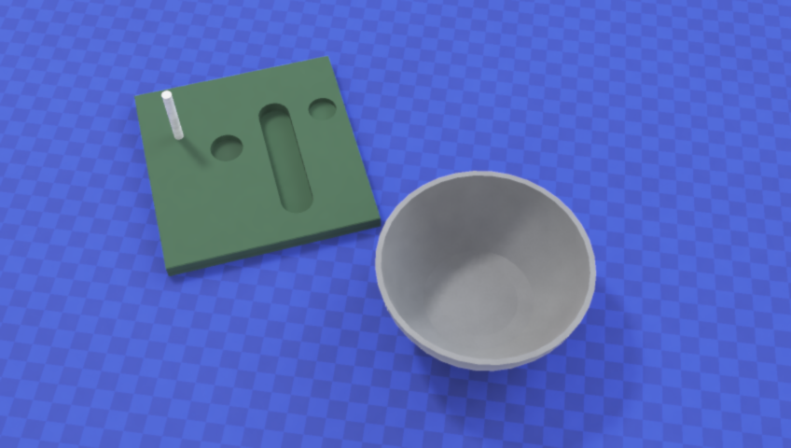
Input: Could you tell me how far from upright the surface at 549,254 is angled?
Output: 34 degrees.
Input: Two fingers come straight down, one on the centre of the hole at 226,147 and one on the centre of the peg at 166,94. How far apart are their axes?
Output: 3.1 cm.
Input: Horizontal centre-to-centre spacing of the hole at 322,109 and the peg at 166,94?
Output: 8.9 cm.
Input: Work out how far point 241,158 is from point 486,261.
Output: 16.0 cm.
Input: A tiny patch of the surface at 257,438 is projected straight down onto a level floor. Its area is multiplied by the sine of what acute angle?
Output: 90 degrees.
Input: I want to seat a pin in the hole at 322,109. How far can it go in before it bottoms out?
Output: 0.4 cm.
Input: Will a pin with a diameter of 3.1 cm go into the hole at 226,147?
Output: Nope.
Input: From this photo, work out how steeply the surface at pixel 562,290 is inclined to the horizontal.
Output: 57 degrees.
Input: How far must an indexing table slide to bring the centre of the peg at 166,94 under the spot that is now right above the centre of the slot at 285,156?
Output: 6.7 cm.
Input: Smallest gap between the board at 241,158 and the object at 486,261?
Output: 2.8 cm.
